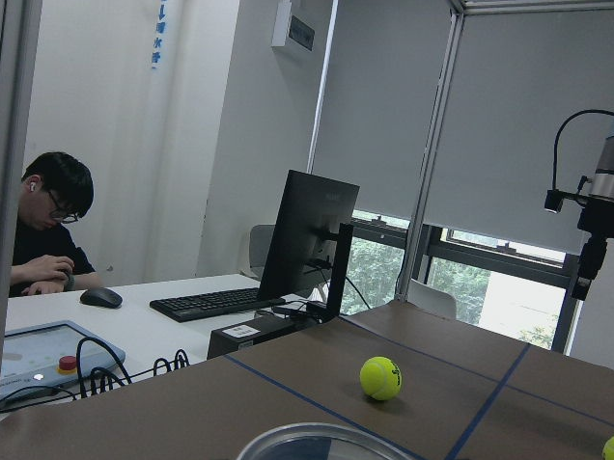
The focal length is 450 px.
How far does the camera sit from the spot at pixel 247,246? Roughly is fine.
~263 cm.

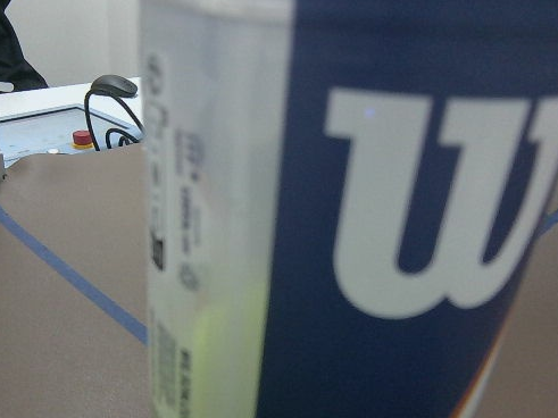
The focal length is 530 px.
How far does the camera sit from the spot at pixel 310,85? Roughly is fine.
~11 cm.

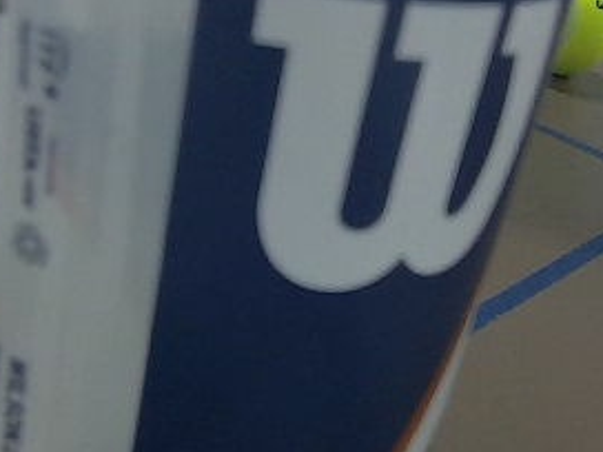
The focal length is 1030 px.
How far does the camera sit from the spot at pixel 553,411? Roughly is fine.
~37 cm.

